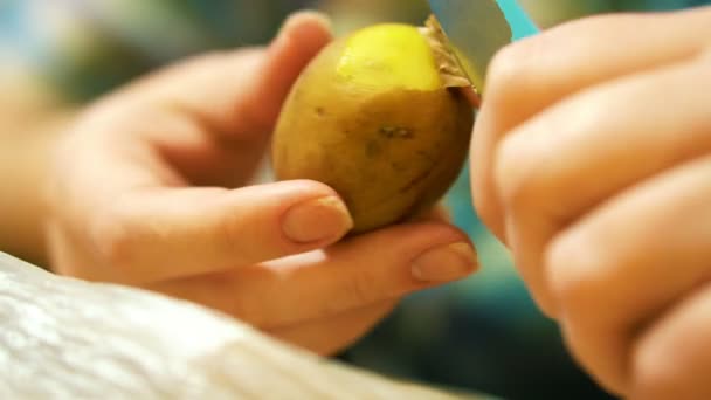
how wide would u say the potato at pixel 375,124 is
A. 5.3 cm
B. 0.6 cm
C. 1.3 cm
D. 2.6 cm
A
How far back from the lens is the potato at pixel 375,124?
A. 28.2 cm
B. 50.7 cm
A
